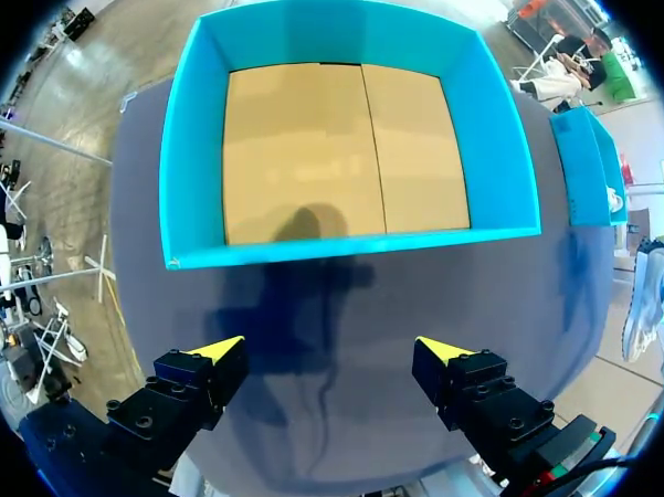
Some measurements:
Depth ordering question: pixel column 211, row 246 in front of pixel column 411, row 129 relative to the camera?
Yes
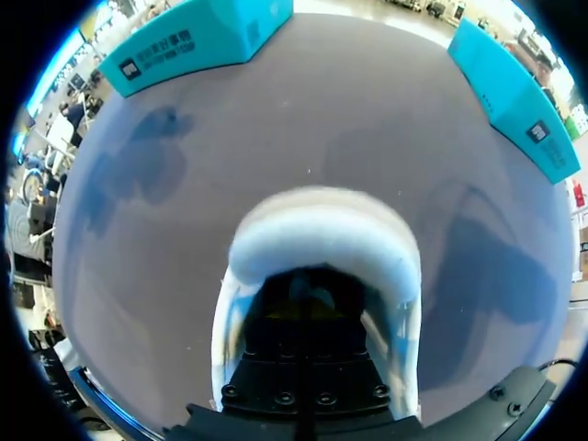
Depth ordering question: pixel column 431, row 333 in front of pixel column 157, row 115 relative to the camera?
Yes
